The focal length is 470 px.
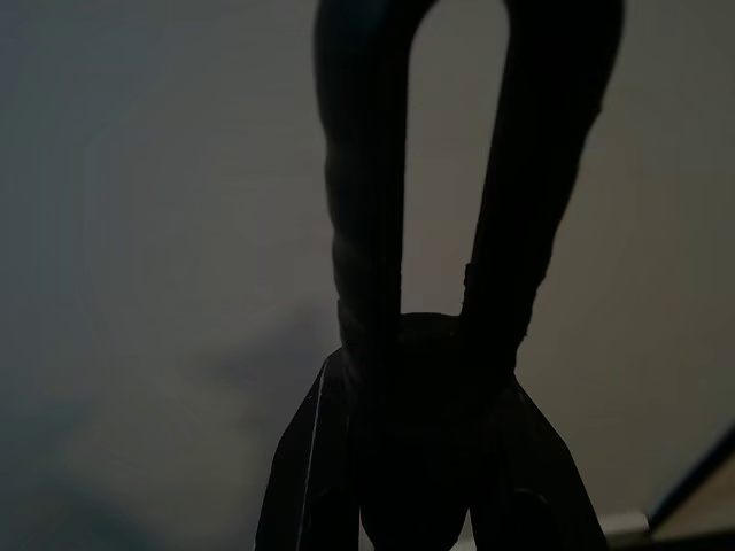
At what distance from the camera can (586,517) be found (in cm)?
6.3

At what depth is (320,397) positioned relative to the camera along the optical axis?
7.4 cm

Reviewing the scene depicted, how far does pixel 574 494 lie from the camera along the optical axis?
0.215 feet

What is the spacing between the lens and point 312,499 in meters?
0.06

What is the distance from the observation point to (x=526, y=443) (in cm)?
7.0

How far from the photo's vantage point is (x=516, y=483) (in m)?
0.07

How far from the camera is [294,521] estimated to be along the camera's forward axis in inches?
2.42

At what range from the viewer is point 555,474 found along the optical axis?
6.7 cm

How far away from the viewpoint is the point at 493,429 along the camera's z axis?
71mm
